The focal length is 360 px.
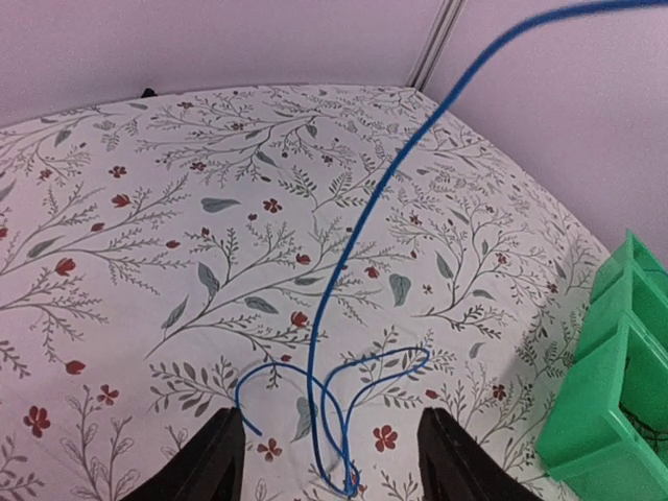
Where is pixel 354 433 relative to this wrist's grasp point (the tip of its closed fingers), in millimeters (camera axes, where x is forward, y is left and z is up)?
(92, -13, -56)

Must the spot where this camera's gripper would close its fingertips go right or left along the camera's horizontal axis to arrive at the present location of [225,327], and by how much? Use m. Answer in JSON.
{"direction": "left", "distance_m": 0.065}

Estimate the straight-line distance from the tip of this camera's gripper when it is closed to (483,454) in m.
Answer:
0.044

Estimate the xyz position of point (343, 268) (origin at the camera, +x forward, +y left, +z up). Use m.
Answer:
(0.272, -0.010, -0.018)

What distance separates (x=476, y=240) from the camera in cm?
35.8

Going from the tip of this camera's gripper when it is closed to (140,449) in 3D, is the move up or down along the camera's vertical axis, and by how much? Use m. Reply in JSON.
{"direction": "down", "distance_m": 0.051}

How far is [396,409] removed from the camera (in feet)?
0.667

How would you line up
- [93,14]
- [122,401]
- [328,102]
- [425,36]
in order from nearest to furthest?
[122,401] → [93,14] → [328,102] → [425,36]

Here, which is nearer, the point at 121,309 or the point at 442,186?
the point at 121,309

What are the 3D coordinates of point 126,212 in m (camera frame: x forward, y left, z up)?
(0.242, 0.156, 0.026)

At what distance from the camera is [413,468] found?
17.8cm

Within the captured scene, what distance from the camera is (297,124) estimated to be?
41.2cm

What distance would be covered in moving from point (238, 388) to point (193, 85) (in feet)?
1.347

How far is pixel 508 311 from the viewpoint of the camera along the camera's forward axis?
298mm

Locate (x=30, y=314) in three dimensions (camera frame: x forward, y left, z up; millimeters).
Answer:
(163, 185, -43)

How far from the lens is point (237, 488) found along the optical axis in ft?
0.269

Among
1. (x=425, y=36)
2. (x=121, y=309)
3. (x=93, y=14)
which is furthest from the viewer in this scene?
(x=425, y=36)

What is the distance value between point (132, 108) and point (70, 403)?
32.2 centimetres

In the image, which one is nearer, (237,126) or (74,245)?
(74,245)

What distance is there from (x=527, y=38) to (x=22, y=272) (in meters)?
0.786

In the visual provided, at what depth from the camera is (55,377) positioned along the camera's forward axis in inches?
5.83

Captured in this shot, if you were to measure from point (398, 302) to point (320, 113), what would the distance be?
0.295 meters

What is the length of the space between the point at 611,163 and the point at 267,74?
599 mm

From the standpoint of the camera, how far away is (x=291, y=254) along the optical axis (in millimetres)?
267

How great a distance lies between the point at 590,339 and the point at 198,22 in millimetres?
559

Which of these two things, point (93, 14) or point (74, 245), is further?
point (93, 14)

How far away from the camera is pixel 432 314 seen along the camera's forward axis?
0.267 m
